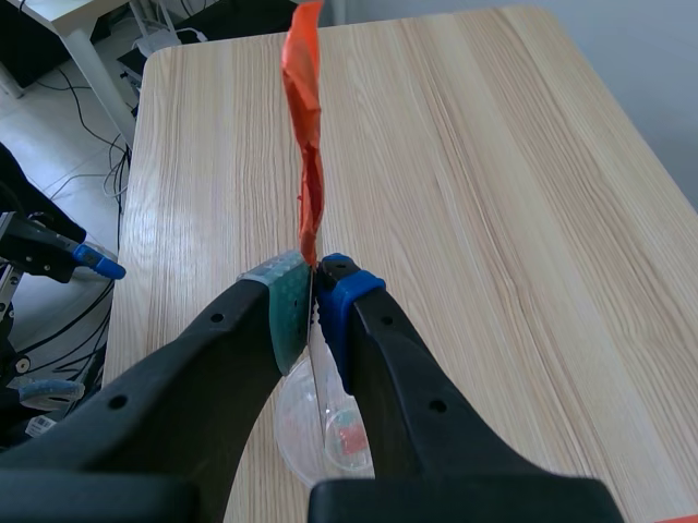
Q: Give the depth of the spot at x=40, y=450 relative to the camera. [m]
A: It's 0.055 m away.
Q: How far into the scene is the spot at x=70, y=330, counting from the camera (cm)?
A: Maybe 109.7 cm.
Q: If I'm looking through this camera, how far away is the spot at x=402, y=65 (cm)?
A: Depth: 58.4 cm.
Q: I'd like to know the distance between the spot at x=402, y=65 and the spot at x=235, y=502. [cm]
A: Roughly 54.6 cm.
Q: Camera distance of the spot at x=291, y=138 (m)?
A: 0.517 m or so.
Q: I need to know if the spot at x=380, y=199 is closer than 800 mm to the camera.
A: Yes
